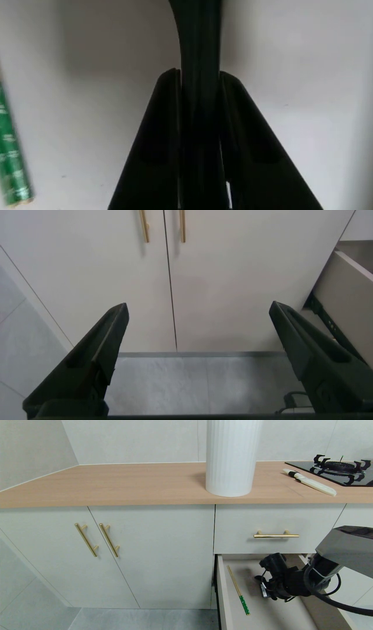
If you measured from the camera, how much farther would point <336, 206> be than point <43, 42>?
0.054 m
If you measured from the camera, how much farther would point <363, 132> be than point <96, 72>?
0.029 m
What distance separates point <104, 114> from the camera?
0.166 m
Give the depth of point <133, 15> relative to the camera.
0.149 m
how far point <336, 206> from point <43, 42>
0.223 m
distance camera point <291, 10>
0.156 m
